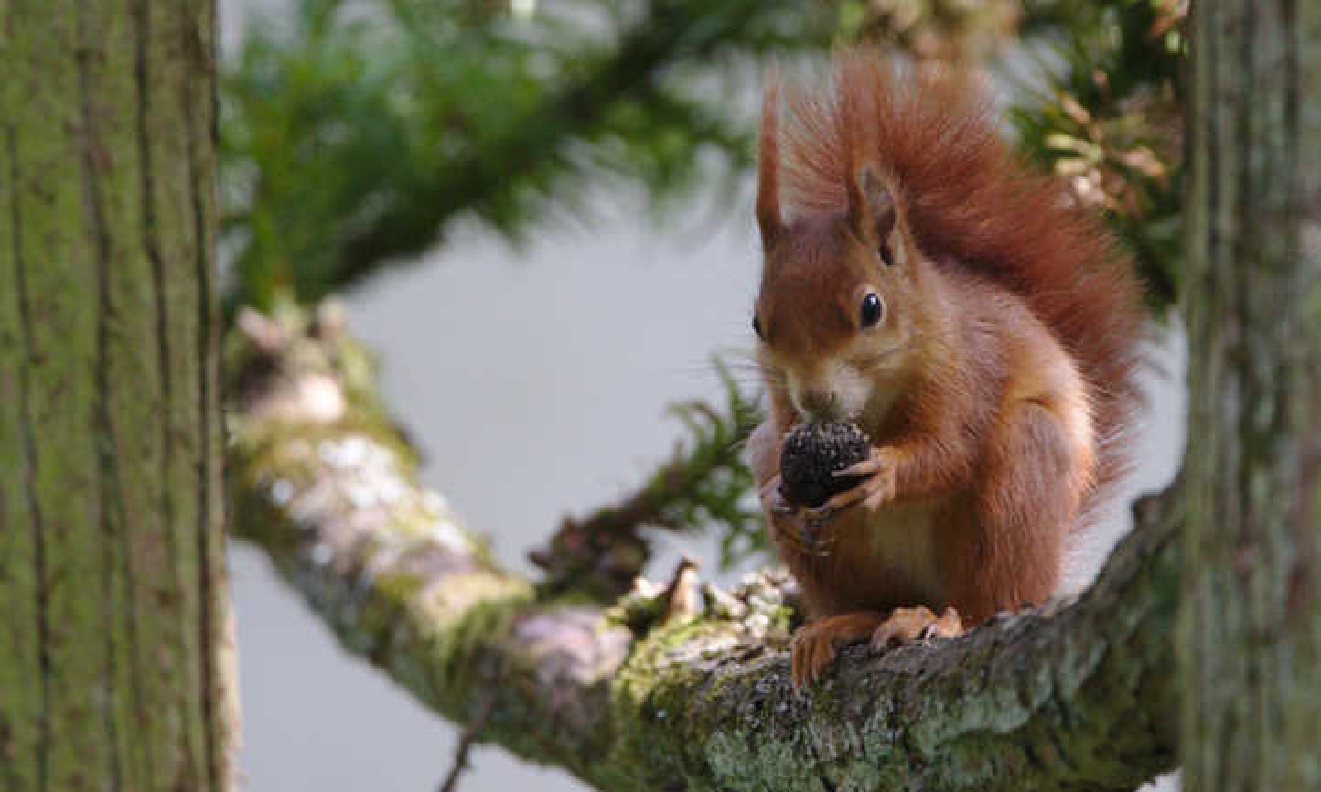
**Question:** Would you mind estimating how wide the dark round nut is?
A) 25 millimetres B) 51 millimetres
**Answer:** A

